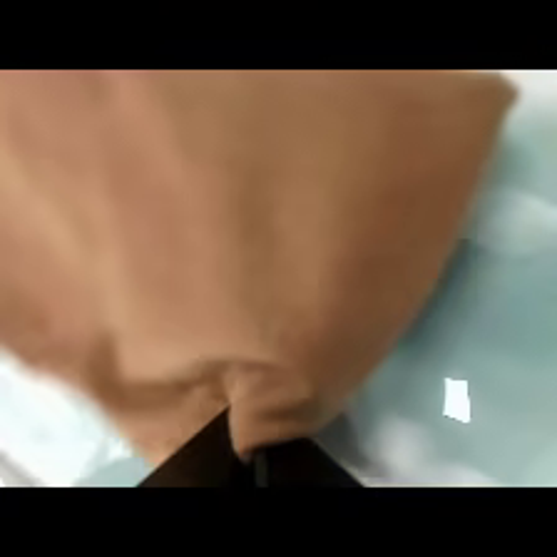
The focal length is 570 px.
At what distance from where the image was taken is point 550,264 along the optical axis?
11.9 centimetres

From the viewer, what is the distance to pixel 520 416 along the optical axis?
142mm

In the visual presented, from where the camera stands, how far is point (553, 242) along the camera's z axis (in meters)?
0.117

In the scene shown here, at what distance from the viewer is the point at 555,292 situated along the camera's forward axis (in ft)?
0.398
